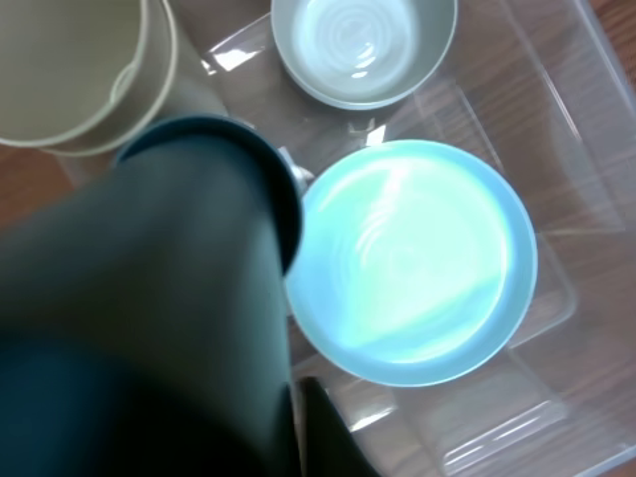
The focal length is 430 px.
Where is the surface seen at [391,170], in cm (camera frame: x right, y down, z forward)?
(5.5, -5.2, 33.5)

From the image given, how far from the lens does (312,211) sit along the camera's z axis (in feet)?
1.087

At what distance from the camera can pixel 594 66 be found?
0.233m

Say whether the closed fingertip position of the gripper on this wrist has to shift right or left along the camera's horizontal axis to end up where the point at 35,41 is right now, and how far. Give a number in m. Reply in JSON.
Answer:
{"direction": "left", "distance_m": 0.122}

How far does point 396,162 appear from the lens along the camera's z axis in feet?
1.089

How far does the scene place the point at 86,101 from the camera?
0.229 m

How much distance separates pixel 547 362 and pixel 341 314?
0.606 ft

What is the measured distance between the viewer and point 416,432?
0.376 metres

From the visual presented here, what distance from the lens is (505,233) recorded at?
1.122 ft

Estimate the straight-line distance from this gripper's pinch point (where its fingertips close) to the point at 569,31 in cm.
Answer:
24.3

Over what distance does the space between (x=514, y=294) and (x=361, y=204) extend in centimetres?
13.6

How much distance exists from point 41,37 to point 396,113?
25.3 centimetres

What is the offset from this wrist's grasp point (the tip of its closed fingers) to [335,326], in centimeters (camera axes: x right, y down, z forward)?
(2.1, 3.7, 25.4)

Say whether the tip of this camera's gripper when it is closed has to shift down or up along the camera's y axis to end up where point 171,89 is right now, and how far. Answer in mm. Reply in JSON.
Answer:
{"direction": "up", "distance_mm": 93}

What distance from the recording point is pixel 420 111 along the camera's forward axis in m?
0.356

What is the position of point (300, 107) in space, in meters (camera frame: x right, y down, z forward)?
(-0.015, -0.106, 0.351)

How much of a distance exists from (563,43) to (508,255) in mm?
158

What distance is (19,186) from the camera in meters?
0.351

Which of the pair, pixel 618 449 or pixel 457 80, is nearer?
pixel 618 449

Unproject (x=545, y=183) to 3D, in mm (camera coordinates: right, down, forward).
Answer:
(185, -45, 364)

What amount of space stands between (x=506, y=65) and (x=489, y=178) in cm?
10.2

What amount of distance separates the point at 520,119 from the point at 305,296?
22.5 cm

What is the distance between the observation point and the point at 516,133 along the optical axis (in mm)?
360

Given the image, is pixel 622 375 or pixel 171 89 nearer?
pixel 171 89

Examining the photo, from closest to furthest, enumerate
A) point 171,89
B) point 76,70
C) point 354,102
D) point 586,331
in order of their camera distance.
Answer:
point 171,89, point 76,70, point 354,102, point 586,331

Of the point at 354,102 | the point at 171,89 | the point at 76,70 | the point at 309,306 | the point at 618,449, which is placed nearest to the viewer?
the point at 171,89

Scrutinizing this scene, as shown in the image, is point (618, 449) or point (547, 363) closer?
point (618, 449)
